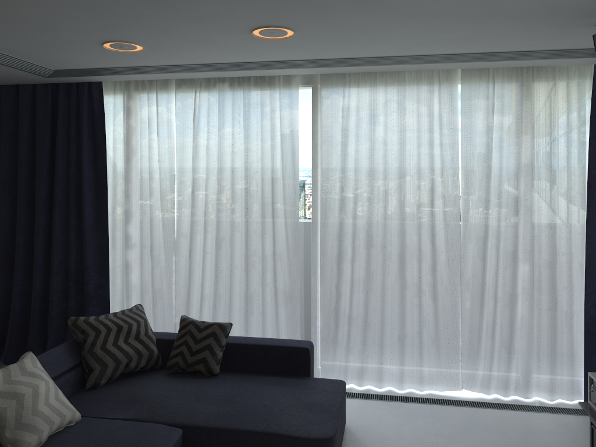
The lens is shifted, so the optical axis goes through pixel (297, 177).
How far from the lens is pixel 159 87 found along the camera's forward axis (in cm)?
453

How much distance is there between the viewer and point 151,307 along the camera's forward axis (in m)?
4.56

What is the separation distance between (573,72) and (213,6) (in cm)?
286

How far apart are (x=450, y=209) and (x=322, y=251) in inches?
42.4

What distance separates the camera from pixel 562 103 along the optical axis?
3949mm

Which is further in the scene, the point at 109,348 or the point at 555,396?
the point at 555,396

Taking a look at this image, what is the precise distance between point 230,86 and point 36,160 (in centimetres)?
188

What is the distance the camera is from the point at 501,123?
13.1 ft

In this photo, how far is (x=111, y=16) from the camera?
2.72 metres

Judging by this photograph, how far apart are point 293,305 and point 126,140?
2049 mm

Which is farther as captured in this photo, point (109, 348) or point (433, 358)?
point (433, 358)

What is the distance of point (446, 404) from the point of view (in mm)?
3951

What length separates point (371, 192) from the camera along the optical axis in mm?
4120

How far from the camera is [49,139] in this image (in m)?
4.63

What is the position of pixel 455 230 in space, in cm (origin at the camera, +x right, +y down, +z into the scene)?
(124, 41, 405)

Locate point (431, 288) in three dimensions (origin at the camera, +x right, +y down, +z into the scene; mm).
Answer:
(1056, 880, 4063)

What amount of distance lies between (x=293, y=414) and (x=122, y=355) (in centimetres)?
127

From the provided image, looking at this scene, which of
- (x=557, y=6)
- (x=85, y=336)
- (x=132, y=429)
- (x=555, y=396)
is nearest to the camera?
(x=557, y=6)

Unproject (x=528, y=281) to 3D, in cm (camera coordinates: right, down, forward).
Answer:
(177, 80, 395)

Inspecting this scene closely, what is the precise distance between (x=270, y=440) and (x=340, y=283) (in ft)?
5.06

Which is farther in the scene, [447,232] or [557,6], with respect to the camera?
[447,232]

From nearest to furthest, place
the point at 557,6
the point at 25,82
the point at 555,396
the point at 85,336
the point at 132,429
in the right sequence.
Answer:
the point at 557,6
the point at 132,429
the point at 85,336
the point at 555,396
the point at 25,82

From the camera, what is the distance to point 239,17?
2.73 meters
